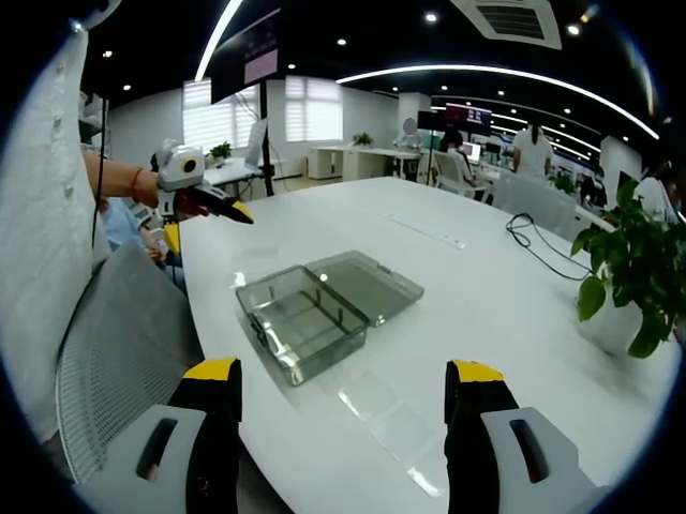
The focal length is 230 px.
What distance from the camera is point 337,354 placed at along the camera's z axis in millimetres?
240

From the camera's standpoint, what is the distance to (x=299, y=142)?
4.844 meters

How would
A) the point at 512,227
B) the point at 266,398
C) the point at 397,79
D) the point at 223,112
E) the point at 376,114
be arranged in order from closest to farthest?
the point at 266,398
the point at 512,227
the point at 223,112
the point at 397,79
the point at 376,114

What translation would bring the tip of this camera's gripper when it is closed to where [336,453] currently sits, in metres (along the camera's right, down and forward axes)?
(-0.011, 0.118, 0.032)

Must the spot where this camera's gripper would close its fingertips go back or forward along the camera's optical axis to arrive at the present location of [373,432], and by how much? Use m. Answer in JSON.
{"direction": "forward", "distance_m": 0.052}

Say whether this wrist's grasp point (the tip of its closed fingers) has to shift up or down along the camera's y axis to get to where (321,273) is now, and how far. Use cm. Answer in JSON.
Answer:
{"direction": "up", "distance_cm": 4.4}

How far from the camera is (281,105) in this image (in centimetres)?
420.6

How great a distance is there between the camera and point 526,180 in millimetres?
779

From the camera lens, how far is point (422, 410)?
0.194 meters

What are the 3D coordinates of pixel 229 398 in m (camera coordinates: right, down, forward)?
(-0.062, 0.075, 0.096)

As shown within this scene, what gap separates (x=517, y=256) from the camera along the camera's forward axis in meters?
0.487

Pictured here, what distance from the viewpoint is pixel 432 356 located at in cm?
25.8

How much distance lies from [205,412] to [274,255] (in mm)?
414

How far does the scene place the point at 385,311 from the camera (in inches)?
11.62

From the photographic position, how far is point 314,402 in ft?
0.682

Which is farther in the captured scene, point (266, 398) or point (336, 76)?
point (336, 76)

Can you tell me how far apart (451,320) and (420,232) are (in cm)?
33.2

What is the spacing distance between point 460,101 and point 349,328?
22.100 ft

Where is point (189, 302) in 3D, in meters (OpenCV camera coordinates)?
(-0.281, 0.073, 0.340)

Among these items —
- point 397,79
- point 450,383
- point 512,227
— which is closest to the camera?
point 450,383

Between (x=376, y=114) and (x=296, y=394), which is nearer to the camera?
(x=296, y=394)

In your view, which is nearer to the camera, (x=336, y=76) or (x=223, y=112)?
(x=223, y=112)

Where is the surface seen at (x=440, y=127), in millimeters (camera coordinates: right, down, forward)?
(1556, -2176, 2964)

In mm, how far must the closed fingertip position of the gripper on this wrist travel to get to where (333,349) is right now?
109

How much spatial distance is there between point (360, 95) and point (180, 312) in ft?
22.293

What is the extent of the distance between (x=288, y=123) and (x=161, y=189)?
5.376m

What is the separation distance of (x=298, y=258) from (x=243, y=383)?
29.0cm
